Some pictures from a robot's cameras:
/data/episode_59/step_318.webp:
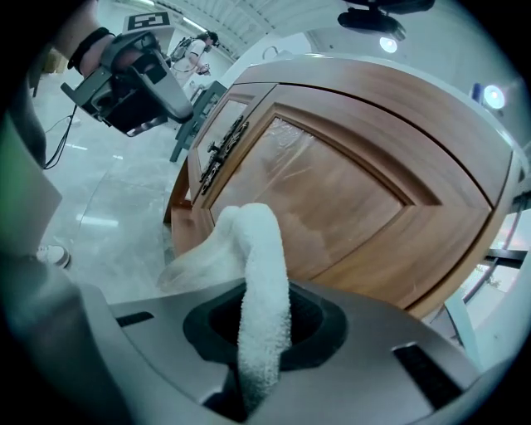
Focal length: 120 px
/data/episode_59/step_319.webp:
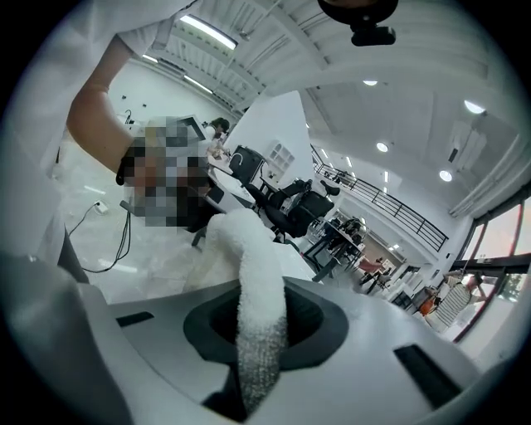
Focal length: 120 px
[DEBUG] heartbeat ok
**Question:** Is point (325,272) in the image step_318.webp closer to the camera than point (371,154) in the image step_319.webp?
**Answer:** Yes.

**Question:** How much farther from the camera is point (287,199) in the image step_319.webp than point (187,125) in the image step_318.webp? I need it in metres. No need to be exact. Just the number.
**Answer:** 1.26

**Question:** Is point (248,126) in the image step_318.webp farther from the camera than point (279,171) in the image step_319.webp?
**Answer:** No.

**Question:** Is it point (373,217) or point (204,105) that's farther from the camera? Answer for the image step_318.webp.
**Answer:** point (204,105)

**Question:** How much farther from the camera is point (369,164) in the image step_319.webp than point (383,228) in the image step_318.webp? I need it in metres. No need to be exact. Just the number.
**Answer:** 4.92

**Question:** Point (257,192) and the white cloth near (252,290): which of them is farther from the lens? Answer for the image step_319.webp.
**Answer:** point (257,192)

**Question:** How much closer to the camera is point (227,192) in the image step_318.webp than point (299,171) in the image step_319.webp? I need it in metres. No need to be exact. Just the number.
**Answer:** 4.79

